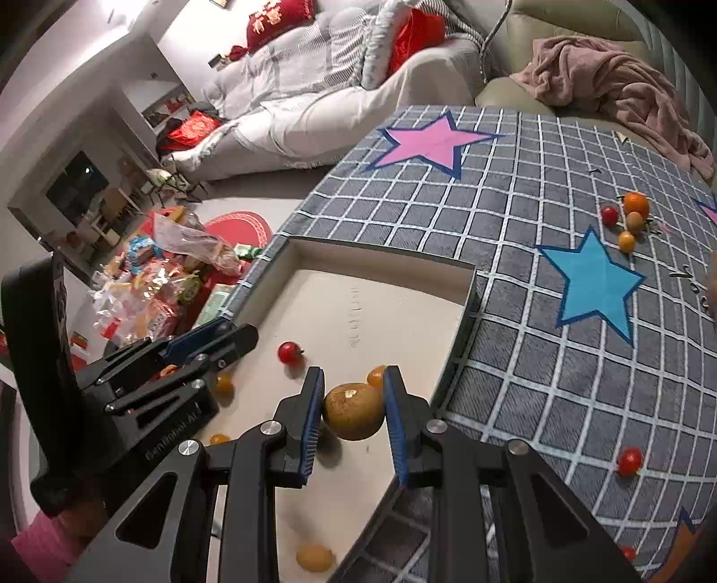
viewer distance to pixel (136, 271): 0.67m
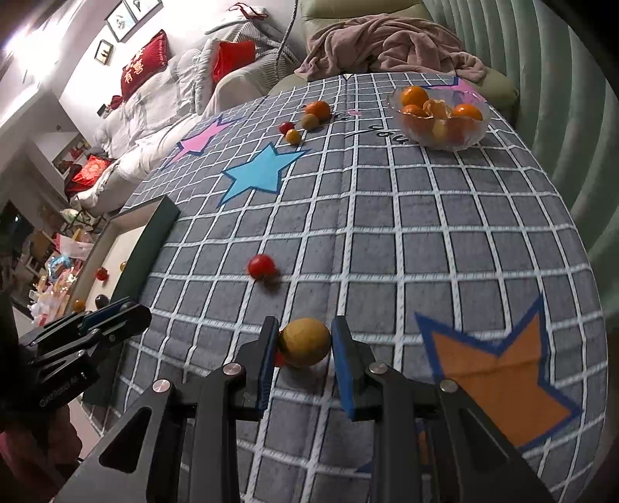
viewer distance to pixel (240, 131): 0.41m
